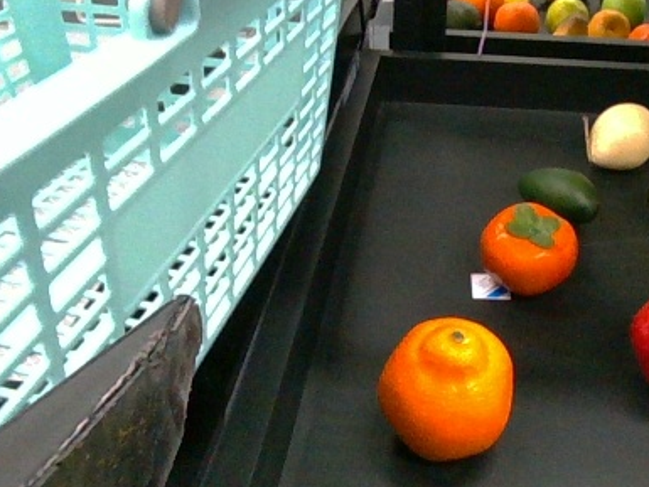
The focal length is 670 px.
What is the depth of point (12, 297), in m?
0.197
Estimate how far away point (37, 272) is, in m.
0.201
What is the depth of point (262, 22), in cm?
31.6
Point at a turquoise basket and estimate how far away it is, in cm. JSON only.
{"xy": [140, 184], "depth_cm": 24.9}
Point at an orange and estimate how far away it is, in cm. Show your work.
Position in the image: (447, 376)
Opposite edges: (445, 317), (445, 460)
Size in pixels = 460 - 317 = 143 px
Actual size ≈ 9.5 cm
Depth = focal length × actual size / size in pixels = 670 × 9.5 / 143 = 44.5 cm
